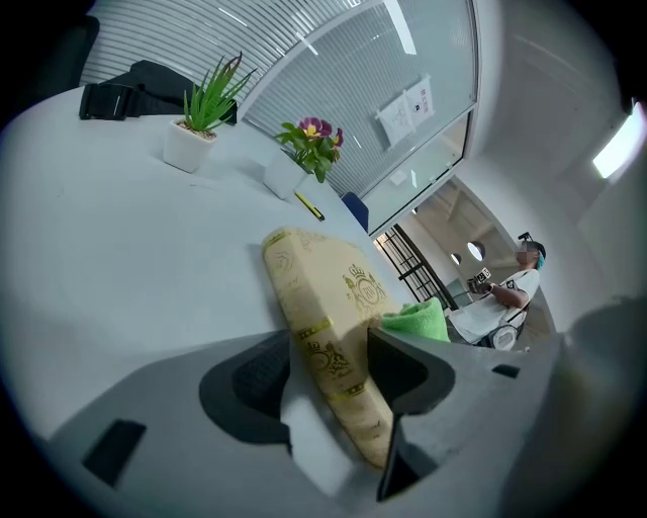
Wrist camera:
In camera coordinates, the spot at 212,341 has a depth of 7.0 centimetres.
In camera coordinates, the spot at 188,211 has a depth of 10.6 centimetres.
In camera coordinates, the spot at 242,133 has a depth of 35.5 centimetres.
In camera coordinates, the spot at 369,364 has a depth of 8.6 centimetres.
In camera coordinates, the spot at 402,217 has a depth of 201.2 centimetres.
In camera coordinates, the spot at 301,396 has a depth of 8.3 centimetres.
